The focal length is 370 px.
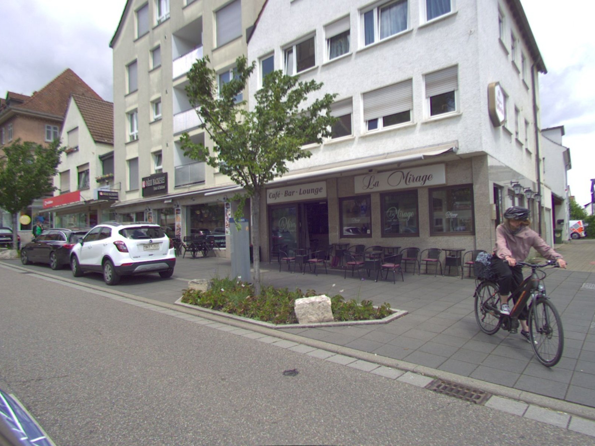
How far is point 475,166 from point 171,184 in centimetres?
1427

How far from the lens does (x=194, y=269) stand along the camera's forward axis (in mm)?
12448

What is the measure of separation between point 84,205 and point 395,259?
75.0 feet

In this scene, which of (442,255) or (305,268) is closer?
(442,255)

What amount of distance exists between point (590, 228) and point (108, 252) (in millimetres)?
46509

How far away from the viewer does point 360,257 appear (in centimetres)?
1213

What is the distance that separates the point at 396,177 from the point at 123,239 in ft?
25.9

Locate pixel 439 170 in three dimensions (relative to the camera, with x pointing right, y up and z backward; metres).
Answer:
(4.01, 1.44, -10.41)

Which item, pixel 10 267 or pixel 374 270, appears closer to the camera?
pixel 374 270

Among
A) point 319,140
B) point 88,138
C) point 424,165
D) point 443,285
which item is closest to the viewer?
point 319,140

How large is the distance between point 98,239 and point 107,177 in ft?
47.8

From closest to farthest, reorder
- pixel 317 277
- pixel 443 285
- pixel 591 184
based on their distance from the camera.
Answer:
pixel 443 285 → pixel 317 277 → pixel 591 184

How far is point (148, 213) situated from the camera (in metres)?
20.1

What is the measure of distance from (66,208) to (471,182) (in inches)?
1081

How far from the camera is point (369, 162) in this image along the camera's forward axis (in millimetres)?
10489

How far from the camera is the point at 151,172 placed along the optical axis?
65.9ft

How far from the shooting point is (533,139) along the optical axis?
15.6m

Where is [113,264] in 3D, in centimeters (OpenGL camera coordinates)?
(-469, -102, -953)

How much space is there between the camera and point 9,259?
16.5 meters

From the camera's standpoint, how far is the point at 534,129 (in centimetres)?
1587

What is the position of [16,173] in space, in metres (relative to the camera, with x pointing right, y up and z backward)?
(-13.51, 2.31, -18.03)

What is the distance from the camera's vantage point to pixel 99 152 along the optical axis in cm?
2446

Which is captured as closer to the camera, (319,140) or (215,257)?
(319,140)
